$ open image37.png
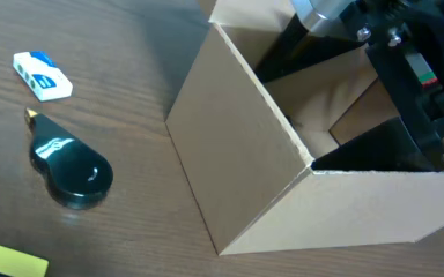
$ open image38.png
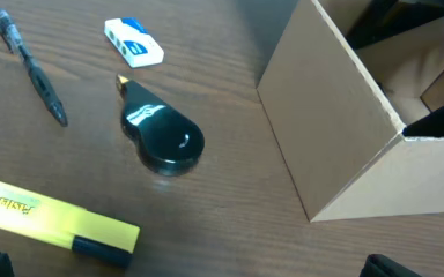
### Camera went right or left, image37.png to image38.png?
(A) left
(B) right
(A) left

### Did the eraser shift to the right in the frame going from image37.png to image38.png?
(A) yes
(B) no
(A) yes

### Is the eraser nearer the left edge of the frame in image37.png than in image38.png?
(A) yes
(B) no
(A) yes

